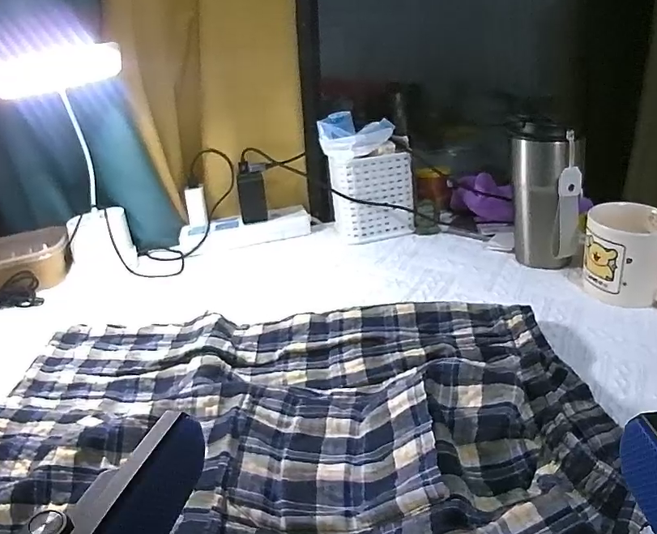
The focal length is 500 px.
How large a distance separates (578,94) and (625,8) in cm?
18.9

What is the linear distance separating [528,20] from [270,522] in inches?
30.68

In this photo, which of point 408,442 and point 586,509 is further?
point 408,442

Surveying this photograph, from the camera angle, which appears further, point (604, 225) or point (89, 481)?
point (604, 225)

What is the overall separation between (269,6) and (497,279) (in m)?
0.45

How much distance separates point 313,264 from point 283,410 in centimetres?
30.6

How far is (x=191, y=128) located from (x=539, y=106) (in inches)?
21.90

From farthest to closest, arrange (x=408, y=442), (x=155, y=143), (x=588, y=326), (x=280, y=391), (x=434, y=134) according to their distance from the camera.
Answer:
(x=434, y=134) > (x=155, y=143) > (x=588, y=326) > (x=280, y=391) > (x=408, y=442)

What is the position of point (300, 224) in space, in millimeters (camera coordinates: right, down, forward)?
(-41, -60, 712)

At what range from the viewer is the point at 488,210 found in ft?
2.05

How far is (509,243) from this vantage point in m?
0.58

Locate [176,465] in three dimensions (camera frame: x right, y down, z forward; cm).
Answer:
(-3.2, 4.0, 9.4)

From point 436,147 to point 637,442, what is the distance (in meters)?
0.72

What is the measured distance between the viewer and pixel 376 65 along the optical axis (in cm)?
70.2

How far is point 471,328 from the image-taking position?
0.41m

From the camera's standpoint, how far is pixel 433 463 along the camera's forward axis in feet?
0.79

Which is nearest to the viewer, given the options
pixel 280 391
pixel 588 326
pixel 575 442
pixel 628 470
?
pixel 628 470

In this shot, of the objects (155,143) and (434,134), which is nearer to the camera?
(155,143)

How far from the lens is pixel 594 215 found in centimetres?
46.2

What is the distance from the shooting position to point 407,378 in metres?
0.32

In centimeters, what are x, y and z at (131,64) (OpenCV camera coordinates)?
(-25.1, -24.5, 54.8)

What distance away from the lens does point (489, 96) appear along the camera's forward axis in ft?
2.42

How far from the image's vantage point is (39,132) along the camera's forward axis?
0.61 meters
